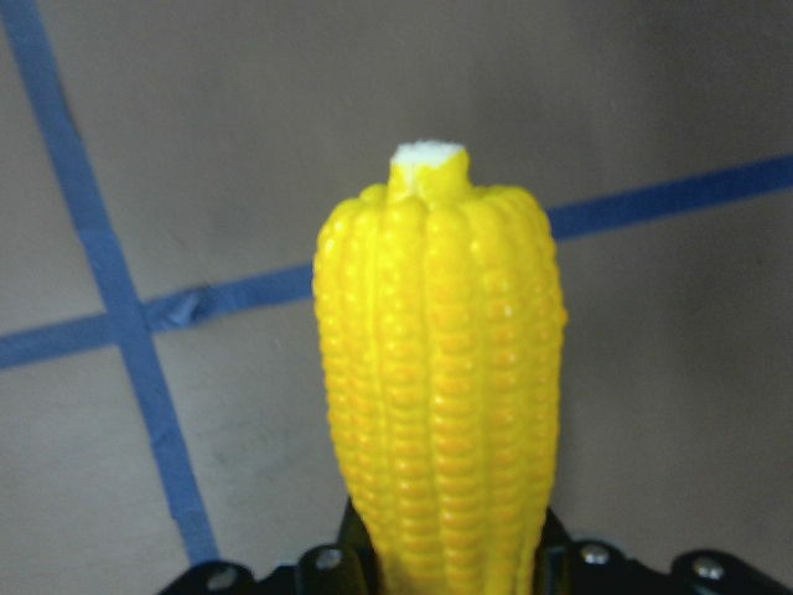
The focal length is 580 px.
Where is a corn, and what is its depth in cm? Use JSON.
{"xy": [441, 316], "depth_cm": 10.0}
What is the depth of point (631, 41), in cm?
16.1
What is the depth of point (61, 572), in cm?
18.3
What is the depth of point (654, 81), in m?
0.164
